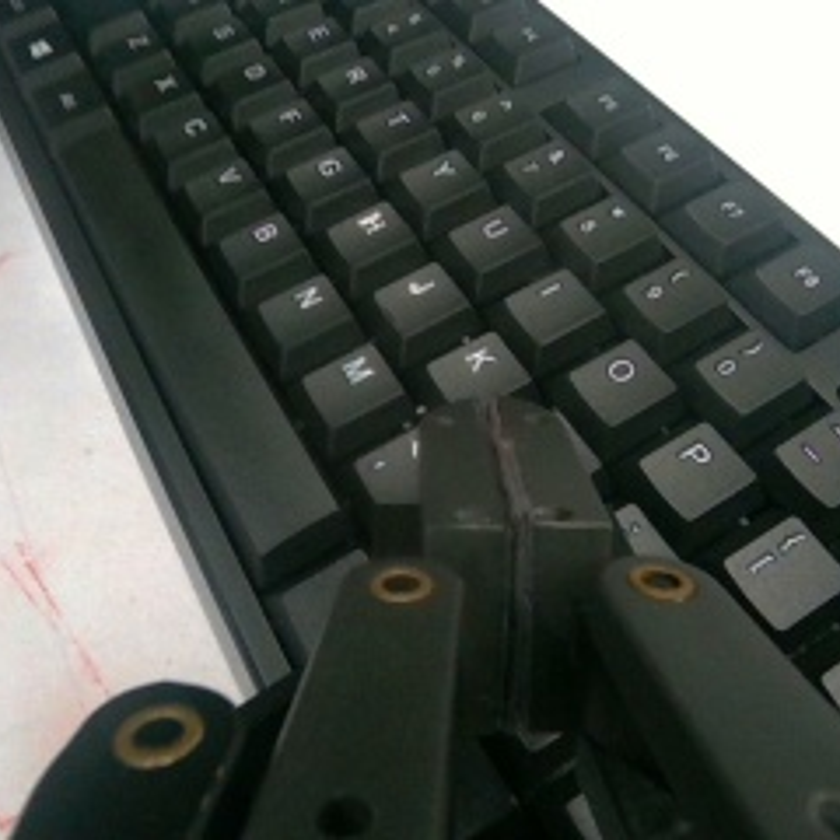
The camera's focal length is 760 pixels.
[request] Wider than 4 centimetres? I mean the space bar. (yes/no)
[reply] no
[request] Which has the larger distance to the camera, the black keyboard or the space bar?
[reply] the black keyboard
